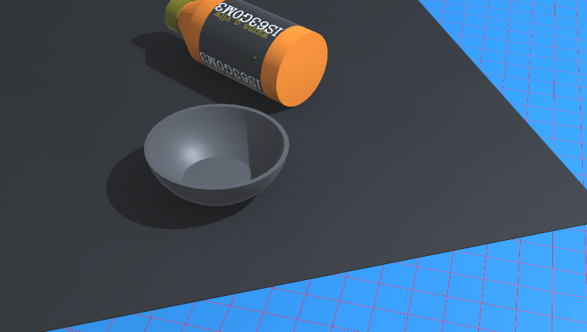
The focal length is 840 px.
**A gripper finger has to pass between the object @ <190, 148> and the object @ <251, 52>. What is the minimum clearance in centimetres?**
3.8 centimeters

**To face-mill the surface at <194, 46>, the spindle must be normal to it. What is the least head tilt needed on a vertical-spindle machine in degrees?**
88°

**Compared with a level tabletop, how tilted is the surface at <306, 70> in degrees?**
90°

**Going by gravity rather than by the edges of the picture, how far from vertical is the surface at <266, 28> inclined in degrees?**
72°

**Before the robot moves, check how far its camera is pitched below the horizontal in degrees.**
38°

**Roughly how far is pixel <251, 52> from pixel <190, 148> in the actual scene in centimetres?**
8.7 centimeters

